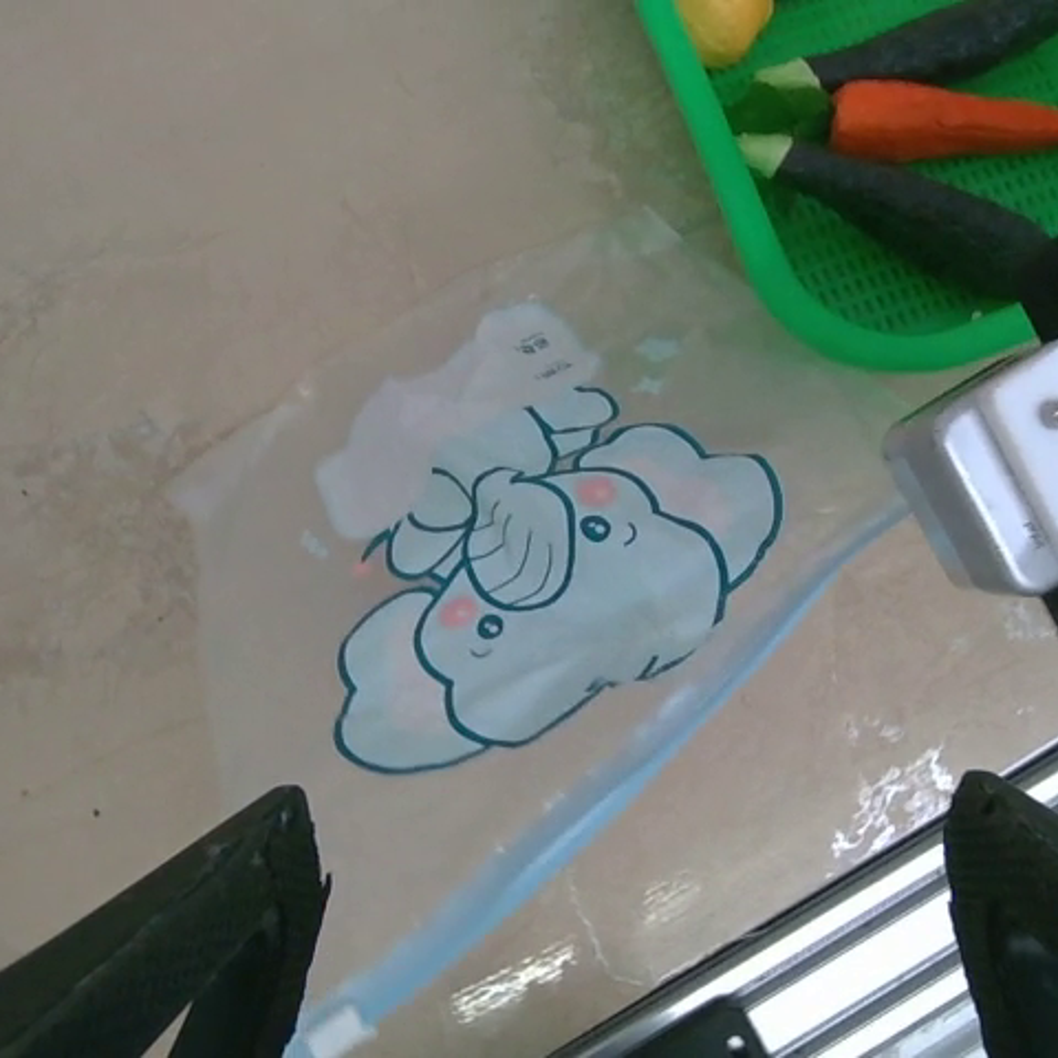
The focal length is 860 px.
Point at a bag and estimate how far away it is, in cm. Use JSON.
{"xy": [505, 549], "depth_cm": 40.5}
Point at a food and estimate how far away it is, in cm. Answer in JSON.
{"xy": [882, 120], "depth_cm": 41.1}
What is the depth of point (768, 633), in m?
0.40
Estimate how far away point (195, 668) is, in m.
0.41
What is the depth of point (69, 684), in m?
0.41
